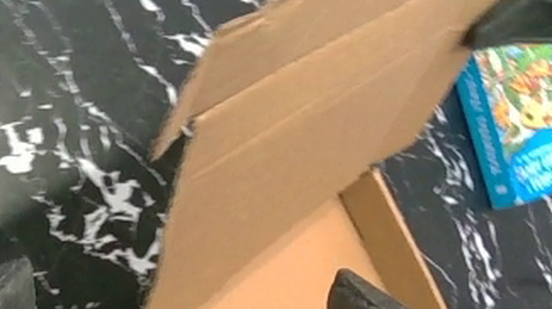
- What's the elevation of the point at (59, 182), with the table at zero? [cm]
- It's 0.0 cm up.
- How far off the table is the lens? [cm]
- It's 26.8 cm up.
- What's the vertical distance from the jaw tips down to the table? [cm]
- The tips are 14.6 cm up.
